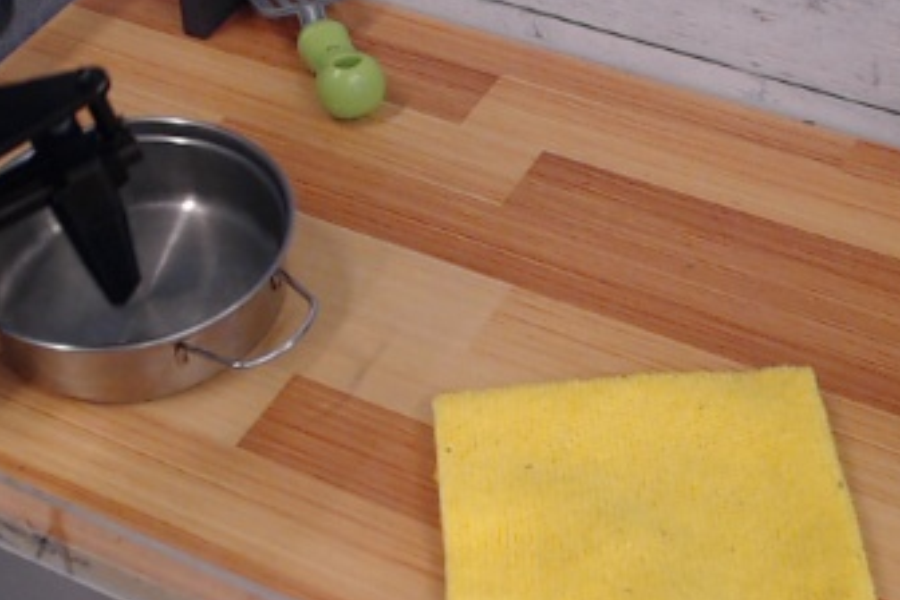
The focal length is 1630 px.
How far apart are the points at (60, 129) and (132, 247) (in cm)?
4.0
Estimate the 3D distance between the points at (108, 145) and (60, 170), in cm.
1.5
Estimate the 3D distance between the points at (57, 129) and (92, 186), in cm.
1.8
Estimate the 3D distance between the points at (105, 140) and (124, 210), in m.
0.020
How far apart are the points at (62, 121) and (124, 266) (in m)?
0.045
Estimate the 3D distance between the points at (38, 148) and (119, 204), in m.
0.027
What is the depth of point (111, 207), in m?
0.447
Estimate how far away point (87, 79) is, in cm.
43.4
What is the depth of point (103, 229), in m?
0.450
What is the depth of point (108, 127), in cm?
44.5
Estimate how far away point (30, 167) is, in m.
0.444
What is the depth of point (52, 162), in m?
0.443
